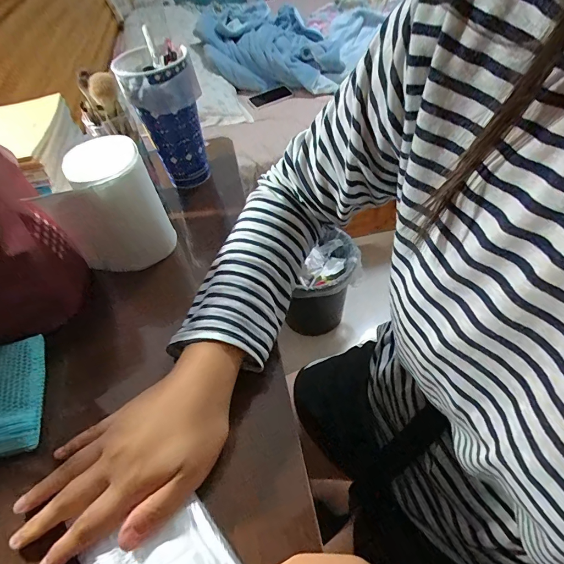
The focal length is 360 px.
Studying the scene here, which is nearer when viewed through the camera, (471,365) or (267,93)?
(471,365)

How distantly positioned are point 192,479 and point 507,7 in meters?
0.336

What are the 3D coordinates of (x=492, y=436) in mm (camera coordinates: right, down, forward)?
(134, 98, 229)

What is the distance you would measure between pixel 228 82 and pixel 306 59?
0.302 m

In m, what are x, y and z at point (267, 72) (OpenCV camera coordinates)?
(-0.054, -0.781, 1.341)

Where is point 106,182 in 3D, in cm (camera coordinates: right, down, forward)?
(-16.7, -9.5, 34.3)

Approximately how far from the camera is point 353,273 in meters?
1.023

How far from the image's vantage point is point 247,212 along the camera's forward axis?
0.366m

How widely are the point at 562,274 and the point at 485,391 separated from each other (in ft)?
0.304

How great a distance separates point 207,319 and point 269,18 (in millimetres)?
1624

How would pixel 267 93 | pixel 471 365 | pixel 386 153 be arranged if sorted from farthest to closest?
pixel 267 93
pixel 386 153
pixel 471 365

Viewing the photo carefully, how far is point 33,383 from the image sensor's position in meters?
0.327

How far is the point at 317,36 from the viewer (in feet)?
4.925

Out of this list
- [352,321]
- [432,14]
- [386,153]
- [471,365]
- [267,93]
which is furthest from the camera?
[267,93]

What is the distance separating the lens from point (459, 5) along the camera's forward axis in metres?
0.186

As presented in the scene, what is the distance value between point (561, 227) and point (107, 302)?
399 millimetres

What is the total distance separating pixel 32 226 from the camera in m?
0.355

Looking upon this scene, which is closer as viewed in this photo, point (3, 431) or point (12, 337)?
point (3, 431)

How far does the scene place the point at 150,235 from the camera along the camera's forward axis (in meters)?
0.416

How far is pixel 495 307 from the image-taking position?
20.7 cm

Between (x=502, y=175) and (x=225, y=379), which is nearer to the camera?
(x=502, y=175)

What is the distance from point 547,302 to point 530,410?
0.209 ft

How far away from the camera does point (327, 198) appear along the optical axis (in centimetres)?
34.8
